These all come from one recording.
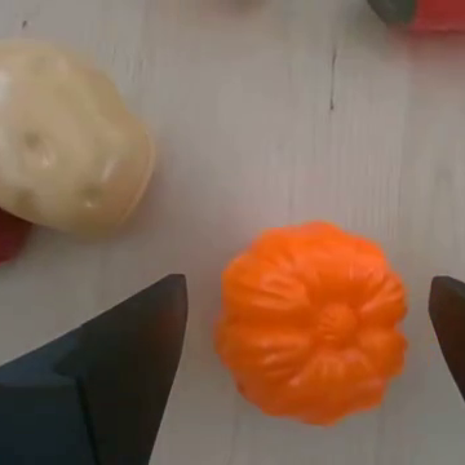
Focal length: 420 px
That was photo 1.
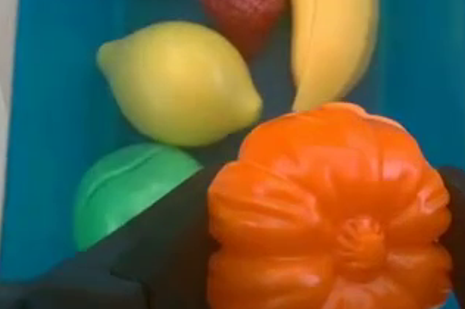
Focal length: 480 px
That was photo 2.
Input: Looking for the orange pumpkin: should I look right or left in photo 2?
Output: right
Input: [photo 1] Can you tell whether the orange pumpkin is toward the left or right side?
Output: right
